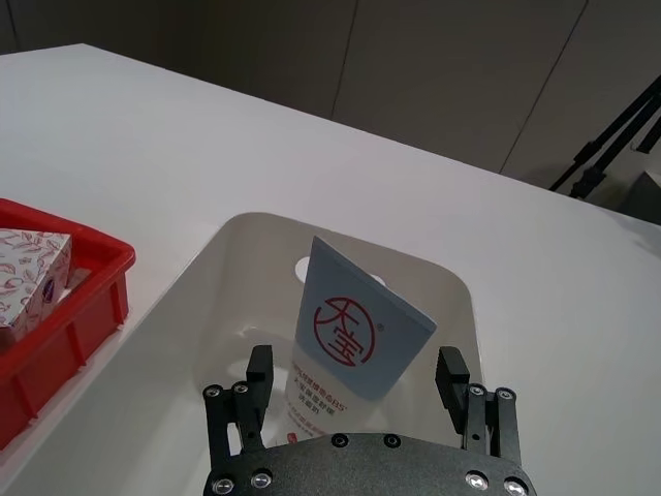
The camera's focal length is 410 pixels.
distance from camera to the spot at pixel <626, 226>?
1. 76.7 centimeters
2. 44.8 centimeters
1
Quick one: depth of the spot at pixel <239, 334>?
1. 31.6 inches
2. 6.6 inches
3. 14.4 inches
3
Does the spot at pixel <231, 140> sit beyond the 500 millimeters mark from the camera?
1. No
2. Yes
2
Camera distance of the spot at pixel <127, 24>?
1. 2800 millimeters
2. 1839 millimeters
2
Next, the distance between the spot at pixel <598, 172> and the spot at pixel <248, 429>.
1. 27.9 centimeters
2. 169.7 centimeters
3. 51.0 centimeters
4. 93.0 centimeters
4
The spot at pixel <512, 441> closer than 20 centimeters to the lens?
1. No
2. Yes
2
